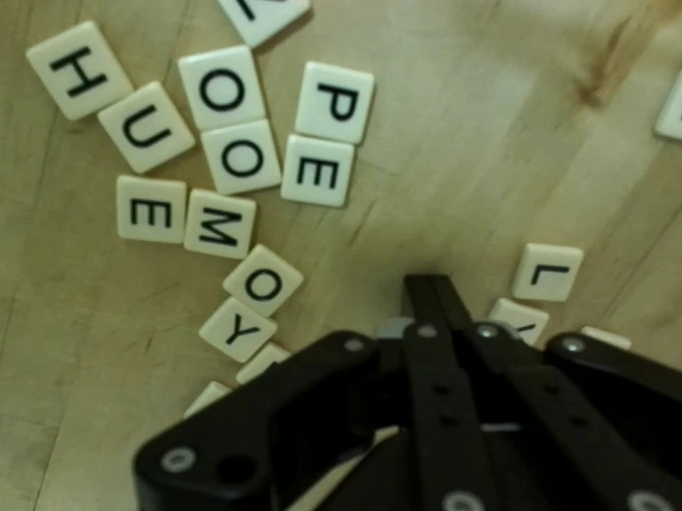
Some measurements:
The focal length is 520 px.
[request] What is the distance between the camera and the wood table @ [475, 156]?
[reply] 0.155 metres
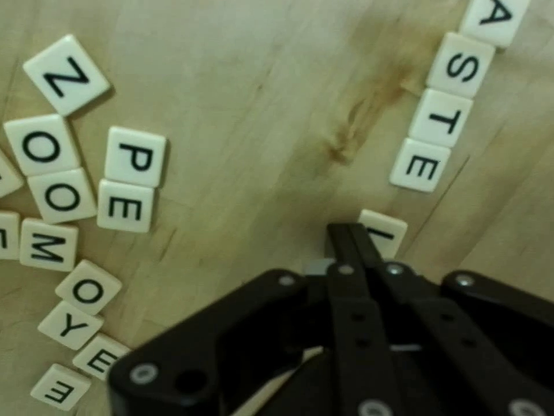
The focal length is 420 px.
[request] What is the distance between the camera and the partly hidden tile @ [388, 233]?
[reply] 0.177 metres
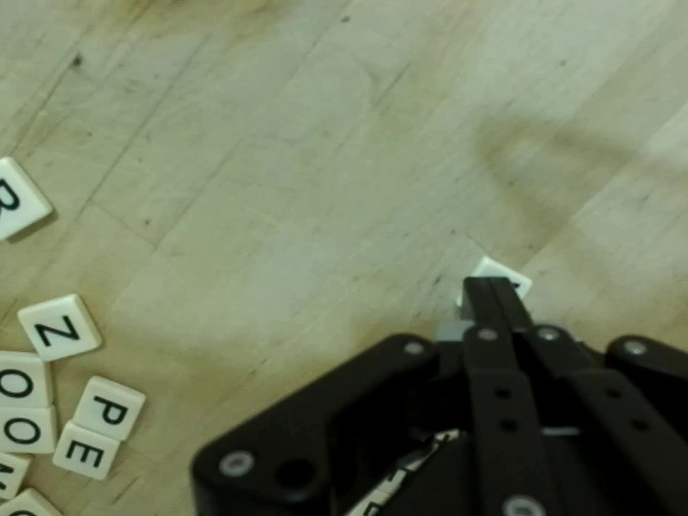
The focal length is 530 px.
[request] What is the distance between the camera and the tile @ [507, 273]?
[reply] 0.169 metres
